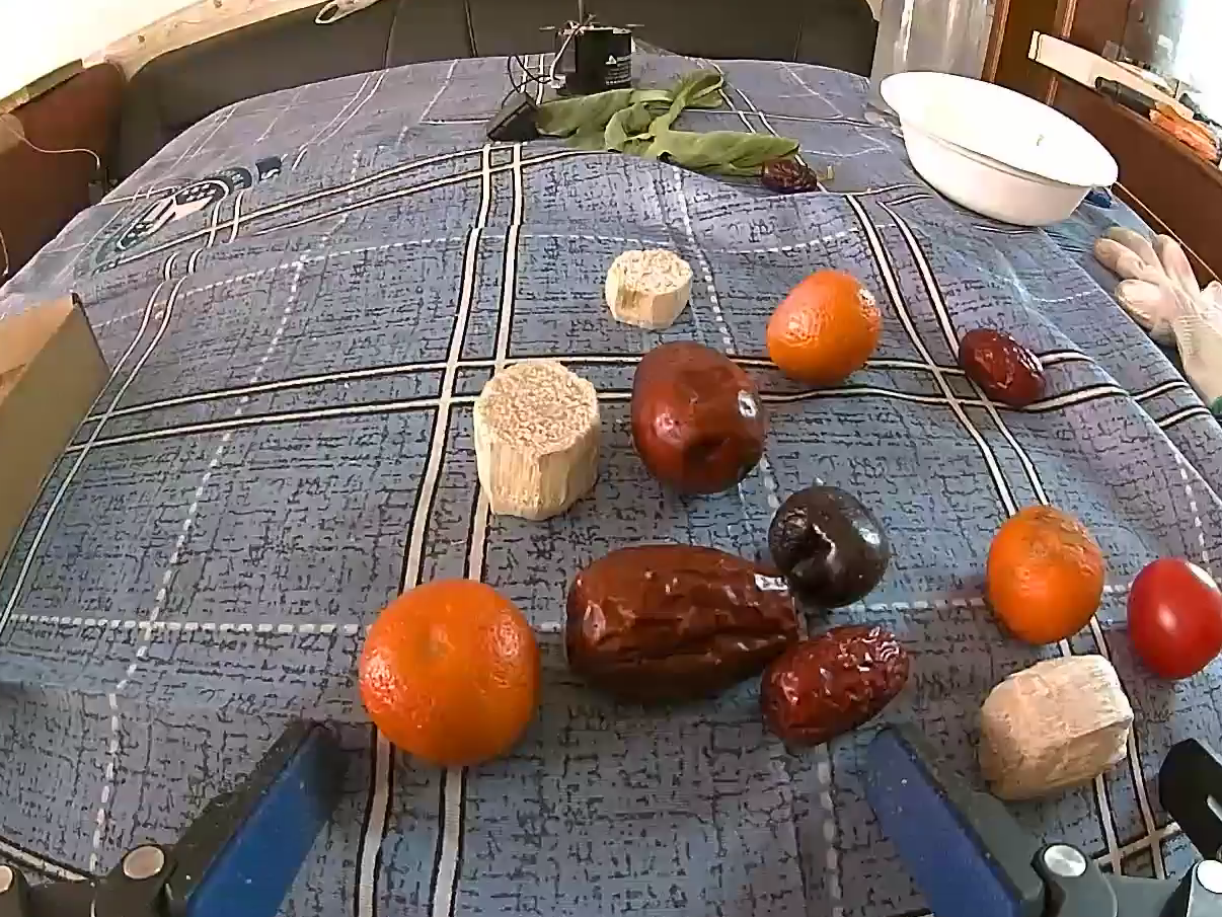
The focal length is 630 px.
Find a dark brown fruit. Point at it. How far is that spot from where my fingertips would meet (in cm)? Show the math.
Where the fingertips would meet: pixel (604, 706), depth ≈ 13.1 cm
Dark brown fruit: pixel (695, 403), depth ≈ 12.9 cm
Ahead = object depth - fingertip depth = 12.9 - 13.1 = -0.2 cm
Right of the fingertips ≈ 1.9 cm
Down from the fingertips ≈ -6.5 cm
Straight-line distance = √(ahead² + right² + down²) = √((-0.2)² + 1.9² + (-6.5)²) = 6.8 cm
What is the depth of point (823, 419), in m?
0.162
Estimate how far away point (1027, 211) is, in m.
0.244
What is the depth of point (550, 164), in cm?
24.1
